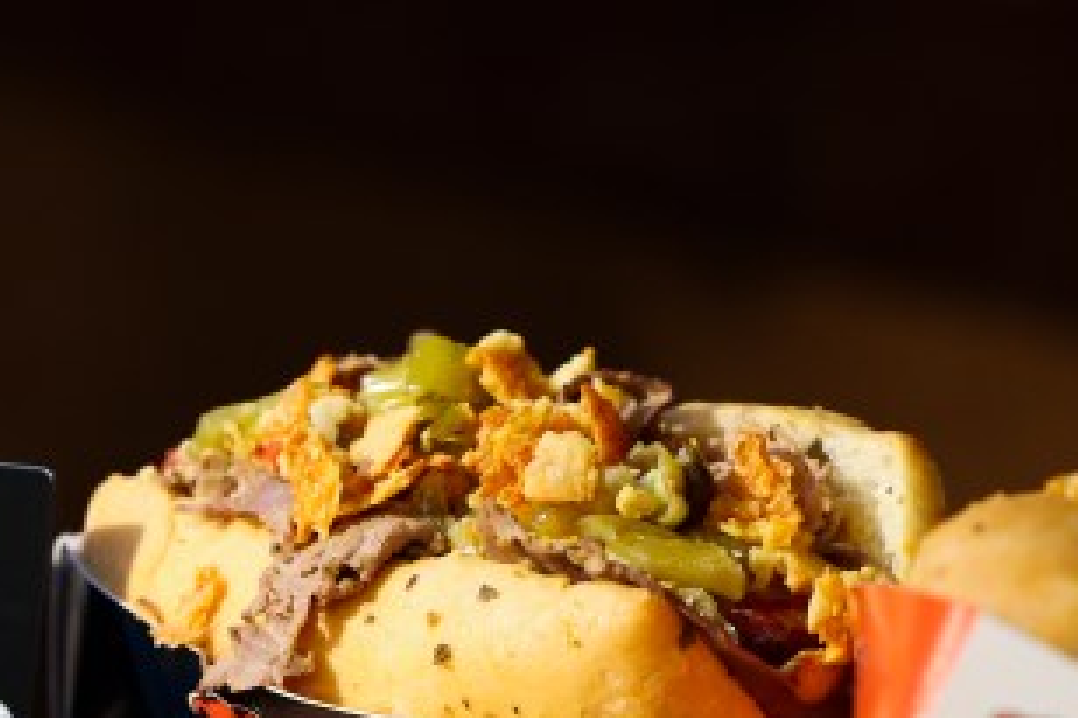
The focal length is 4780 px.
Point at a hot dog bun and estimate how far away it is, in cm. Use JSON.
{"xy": [568, 607], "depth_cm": 95.6}
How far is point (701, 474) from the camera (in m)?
1.002
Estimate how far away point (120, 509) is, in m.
1.076
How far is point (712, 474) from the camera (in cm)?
101.0
